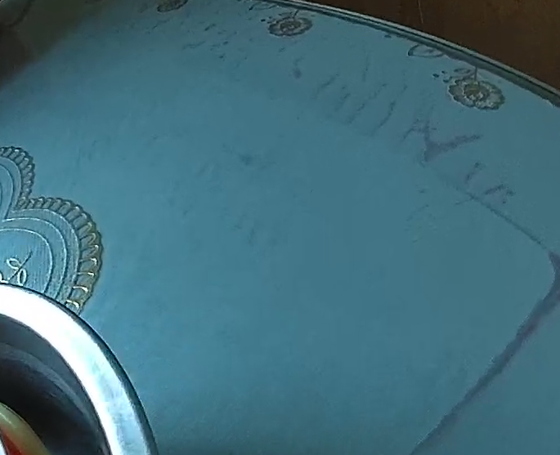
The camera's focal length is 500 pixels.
Find the distance between the spot at 248,350 and the camera. Give it in cm. Return JSON. Answer: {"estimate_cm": 16}
Find the distance between the spot at 384,51 and the camera. Give it in cm. Return JSON. Answer: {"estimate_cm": 26}
Find the distance between the spot at 419,46 and the camera. Give it in cm. Return JSON. Answer: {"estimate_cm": 26}
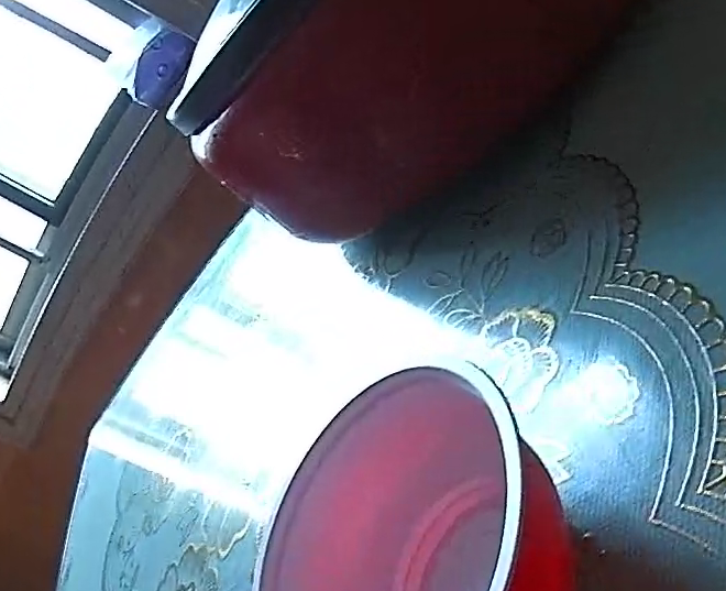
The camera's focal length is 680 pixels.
Find the distance between the spot at 156,15 and the camera. Give it in cm. Return JSON. Answer: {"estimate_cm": 116}
Find the distance between the spot at 157,222 and the camera. Give it in cm. Return JSON. Answer: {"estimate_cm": 142}
Find the distance between the spot at 28,408 and the camera. Give it in cm. Return JSON. Answer: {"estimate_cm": 175}
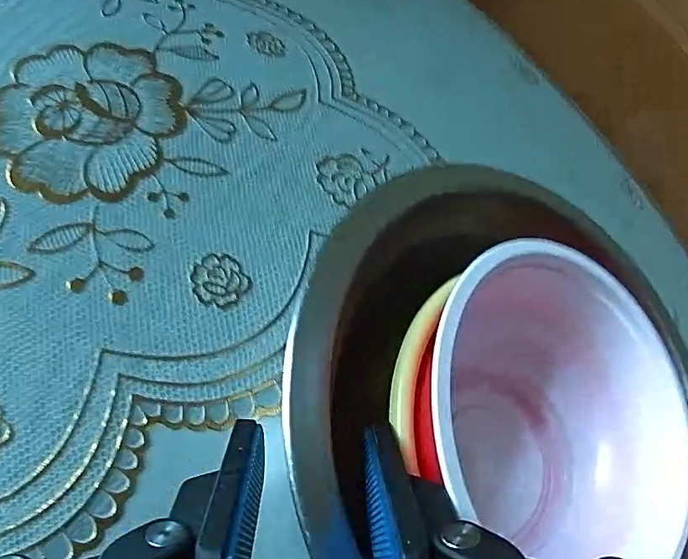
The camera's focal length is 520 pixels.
Find the distance between the spot at 74,17 and the camera. Give it in cm. Return JSON. Answer: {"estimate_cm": 20}
Find the distance between the spot at 534,45 and the camera. Give it in cm. Return JSON. Answer: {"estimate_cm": 94}
Find the distance between the spot at 298,114 and the camera. Give it in cm. Return JSON. Answer: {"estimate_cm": 23}
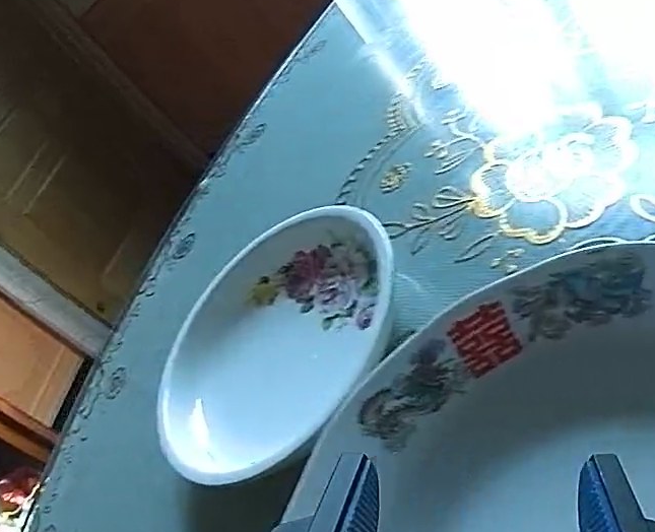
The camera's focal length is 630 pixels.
Find the distance between the spot at 272,519 and the camera. Give it in cm. Return JSON. Answer: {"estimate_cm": 27}
Find the distance between the spot at 524,186 and the camera. Give it in cm. Return JSON. Answer: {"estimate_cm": 29}
Find the distance between the spot at 95,101 and the camera. Give it in cm. Return JSON. Answer: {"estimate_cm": 261}
